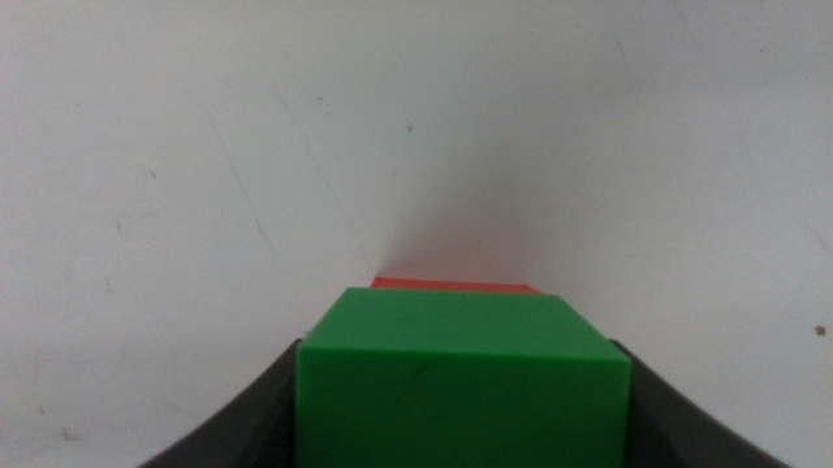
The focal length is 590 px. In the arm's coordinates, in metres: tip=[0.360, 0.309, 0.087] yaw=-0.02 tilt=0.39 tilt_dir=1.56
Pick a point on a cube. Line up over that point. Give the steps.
Cube: pixel (464, 381)
Where the gripper would land: (449, 389)
Error right in the picture ≈ 0.001 m
Error up in the picture ≈ 0.007 m
Picture right, in the arm's axes = (cos(yaw), sin(yaw)) = (cos(-0.02), sin(-0.02)) = (1.000, -0.020)
Picture up, in the arm's axes = (-sin(yaw), cos(yaw)) = (0.020, 1.000)
Move = error right × picture right + error up × picture up = 0.001 × (1.000, -0.020) + 0.007 × (0.020, 1.000) = (0.001, 0.007) m
New position = tip + move = (0.360, 0.309) + (0.001, 0.007) = (0.361, 0.316) m
Distance to move = √(0.001² + 0.007²) = 0.007 m
Lined up before the move (within 0.02 m)? 0.007 < 0.02, so yes
